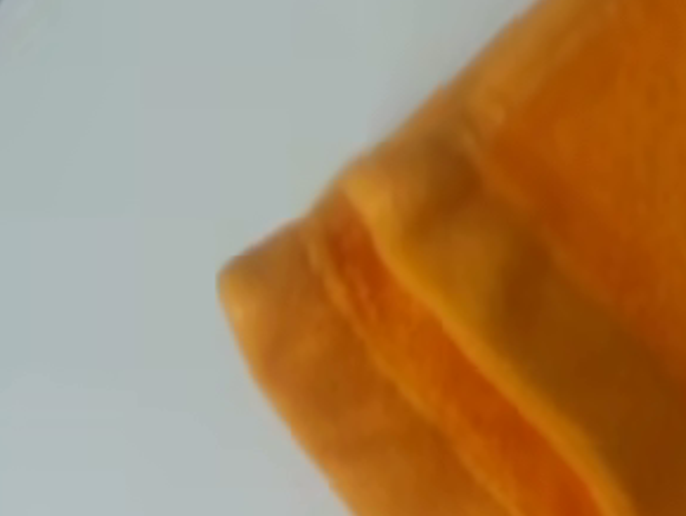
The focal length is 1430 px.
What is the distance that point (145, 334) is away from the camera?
25.9 cm

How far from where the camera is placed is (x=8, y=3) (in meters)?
0.292

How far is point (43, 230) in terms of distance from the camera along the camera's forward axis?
27.5cm

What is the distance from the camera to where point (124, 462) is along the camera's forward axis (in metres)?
0.255

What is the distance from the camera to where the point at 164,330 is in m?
0.257

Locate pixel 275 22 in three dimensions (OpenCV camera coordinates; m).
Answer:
(-0.012, -0.042, 0.260)

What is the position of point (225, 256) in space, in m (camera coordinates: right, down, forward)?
(-0.020, 0.000, 0.254)

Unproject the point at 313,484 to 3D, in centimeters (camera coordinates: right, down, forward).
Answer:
(-0.5, 3.7, 23.6)

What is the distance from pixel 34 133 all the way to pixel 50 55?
16 millimetres

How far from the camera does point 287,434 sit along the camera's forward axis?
0.788 feet

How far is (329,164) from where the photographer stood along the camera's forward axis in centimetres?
24.8

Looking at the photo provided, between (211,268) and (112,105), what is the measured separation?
0.135 ft

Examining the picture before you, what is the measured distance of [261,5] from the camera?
0.859ft

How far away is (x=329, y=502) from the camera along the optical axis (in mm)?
234
